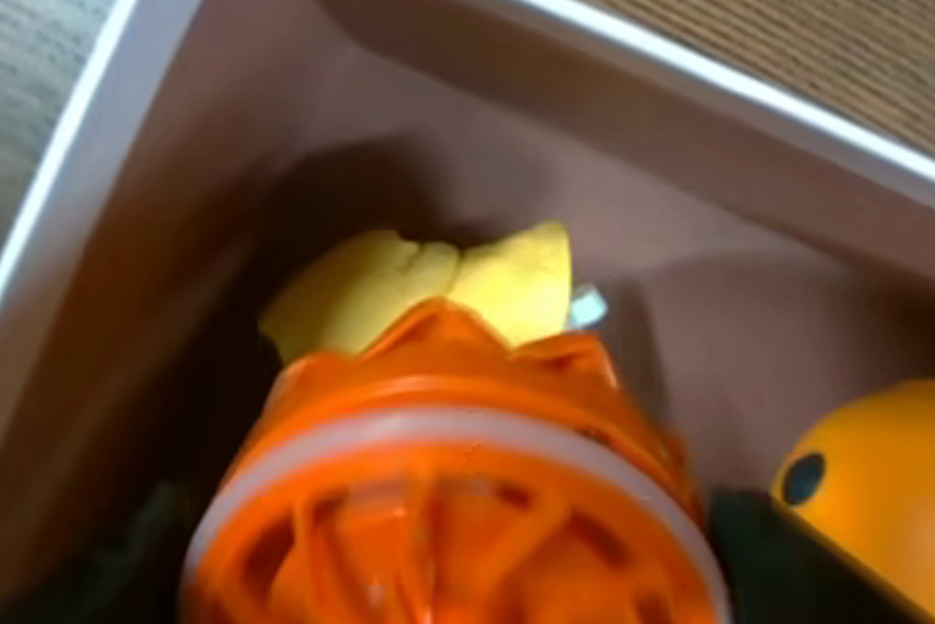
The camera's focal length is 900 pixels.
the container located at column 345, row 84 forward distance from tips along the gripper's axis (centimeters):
9
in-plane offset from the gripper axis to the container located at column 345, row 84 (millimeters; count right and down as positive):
[-24, -20]
